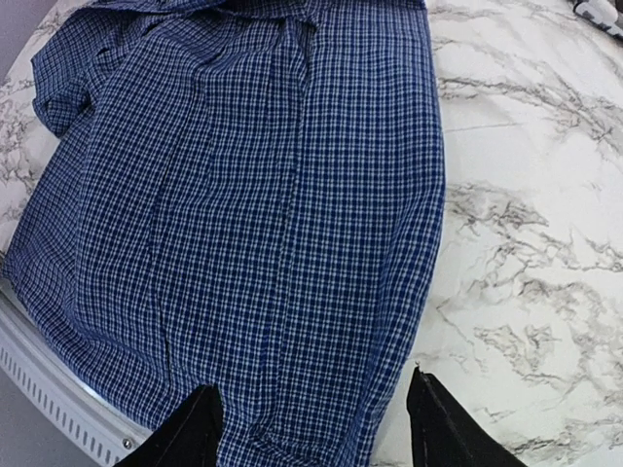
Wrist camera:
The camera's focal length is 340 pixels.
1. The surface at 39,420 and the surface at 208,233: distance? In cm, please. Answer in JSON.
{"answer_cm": 29.8}
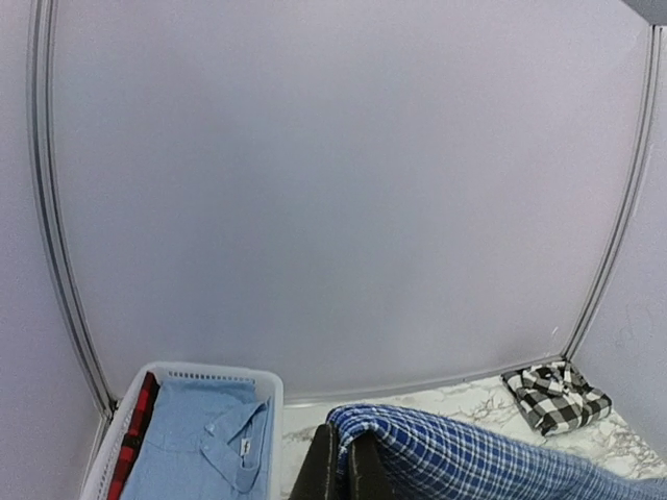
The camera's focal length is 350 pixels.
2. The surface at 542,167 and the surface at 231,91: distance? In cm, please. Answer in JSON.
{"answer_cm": 56.7}
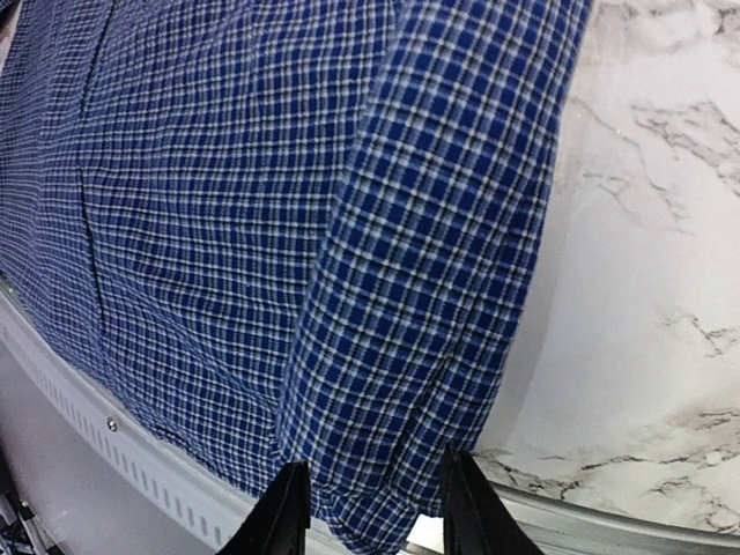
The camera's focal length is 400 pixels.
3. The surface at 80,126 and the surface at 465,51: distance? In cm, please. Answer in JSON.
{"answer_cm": 20.4}
